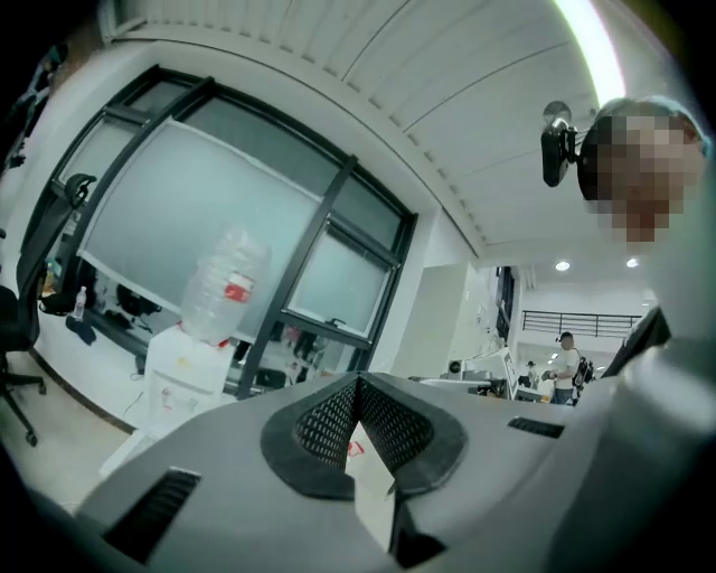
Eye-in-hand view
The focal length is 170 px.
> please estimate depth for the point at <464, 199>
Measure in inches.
61.9in
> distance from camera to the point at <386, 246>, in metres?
1.680m
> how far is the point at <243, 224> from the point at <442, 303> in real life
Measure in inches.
59.3in
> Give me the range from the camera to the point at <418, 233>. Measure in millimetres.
1610mm
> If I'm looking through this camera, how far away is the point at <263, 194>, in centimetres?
106.9cm
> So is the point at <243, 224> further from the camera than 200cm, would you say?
no
